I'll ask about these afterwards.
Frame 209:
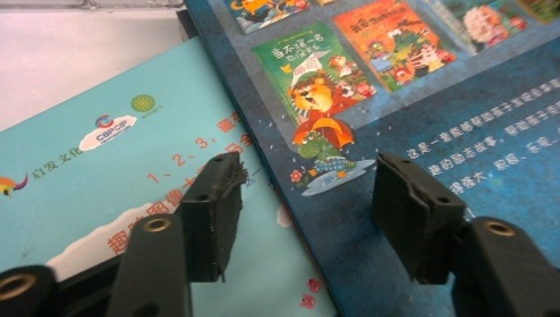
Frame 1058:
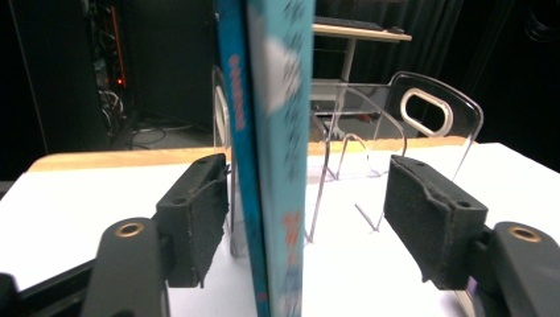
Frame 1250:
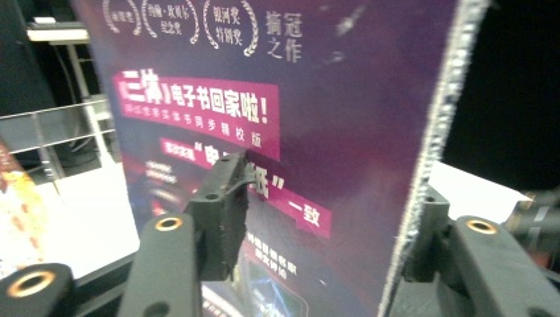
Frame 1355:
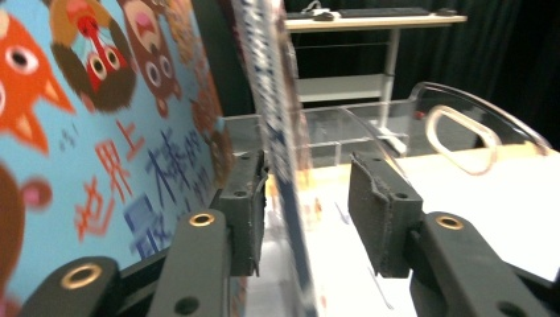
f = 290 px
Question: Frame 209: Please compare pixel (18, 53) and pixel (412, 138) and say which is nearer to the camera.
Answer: I'd say pixel (412, 138).

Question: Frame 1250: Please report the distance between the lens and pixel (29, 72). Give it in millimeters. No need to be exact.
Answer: Depth: 1240 millimeters.

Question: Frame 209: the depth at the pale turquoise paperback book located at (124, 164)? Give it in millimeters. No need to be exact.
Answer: I'd estimate 115 millimeters.

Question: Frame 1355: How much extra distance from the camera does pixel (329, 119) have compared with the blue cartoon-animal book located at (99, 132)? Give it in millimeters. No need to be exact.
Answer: Around 186 millimeters, I think.

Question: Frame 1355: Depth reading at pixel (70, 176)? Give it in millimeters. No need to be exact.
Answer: It's 82 millimeters away.

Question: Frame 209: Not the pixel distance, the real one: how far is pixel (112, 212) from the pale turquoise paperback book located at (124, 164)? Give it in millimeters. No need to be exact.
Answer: It comes to 20 millimeters.

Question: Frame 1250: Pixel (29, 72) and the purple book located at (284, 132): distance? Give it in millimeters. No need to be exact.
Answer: It comes to 1617 millimeters.

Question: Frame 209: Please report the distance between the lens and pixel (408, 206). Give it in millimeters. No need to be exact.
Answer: I'd say 75 millimeters.

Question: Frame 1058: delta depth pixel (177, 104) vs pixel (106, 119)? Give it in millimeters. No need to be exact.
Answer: Just about 310 millimeters.

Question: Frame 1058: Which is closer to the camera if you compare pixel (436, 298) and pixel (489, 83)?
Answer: Pixel (436, 298) is nearer the lens.

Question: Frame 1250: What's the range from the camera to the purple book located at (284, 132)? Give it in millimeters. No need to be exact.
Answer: Depth: 109 millimeters.

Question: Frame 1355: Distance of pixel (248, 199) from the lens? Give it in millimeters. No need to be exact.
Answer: 73 millimeters.

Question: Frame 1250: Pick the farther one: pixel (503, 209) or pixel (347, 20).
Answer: Pixel (503, 209) sits farther back.

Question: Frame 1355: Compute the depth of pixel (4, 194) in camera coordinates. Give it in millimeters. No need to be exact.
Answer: Approximately 63 millimeters.

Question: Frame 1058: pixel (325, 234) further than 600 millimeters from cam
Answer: no

